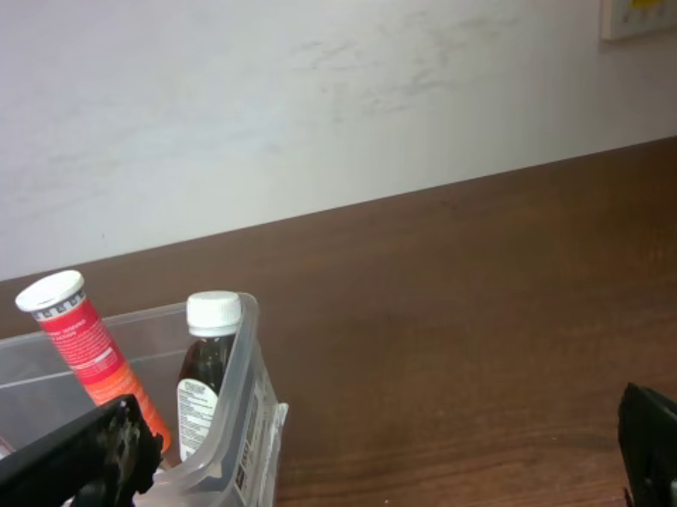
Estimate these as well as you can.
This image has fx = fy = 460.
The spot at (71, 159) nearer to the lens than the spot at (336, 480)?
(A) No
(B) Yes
A
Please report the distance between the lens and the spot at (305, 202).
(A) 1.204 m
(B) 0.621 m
B
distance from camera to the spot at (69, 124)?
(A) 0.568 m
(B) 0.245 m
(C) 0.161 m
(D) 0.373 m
A
